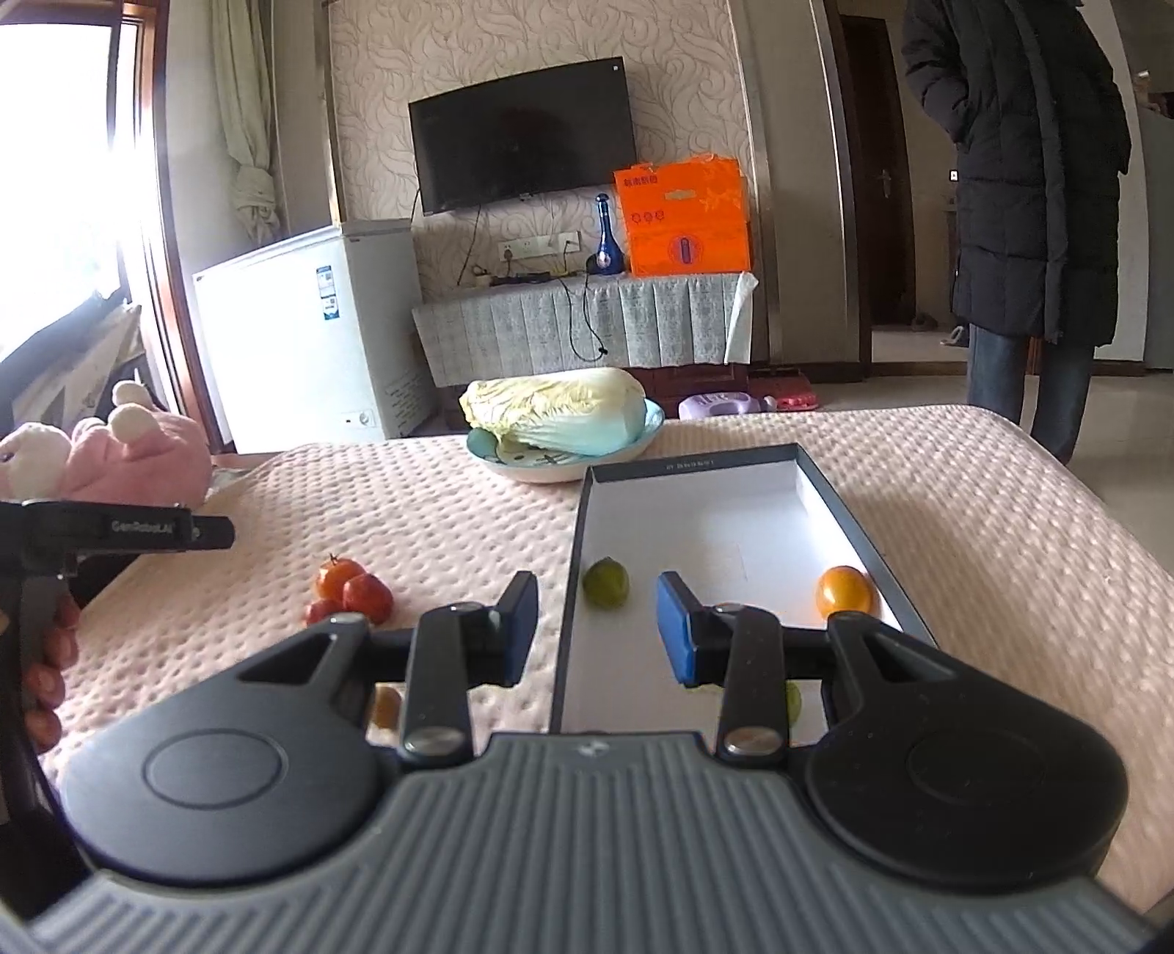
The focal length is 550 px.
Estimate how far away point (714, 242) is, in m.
1.653
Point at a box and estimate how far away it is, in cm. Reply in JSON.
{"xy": [705, 514], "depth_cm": 41.7}
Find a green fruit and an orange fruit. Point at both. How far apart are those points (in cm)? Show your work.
Green fruit: pixel (606, 582), depth ~ 32.3 cm
Orange fruit: pixel (846, 591), depth ~ 26.8 cm
Offset in the image plane ~ 13.0 cm
Depth offset = 32.3 - 26.8 = 5.5 cm
Distance = sqrt(offset in the image plane**2 + depth offset**2) = sqrt(13.0**2 + 5.5**2) = 14.1 cm
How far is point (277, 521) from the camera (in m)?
0.493
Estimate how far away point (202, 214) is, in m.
1.836
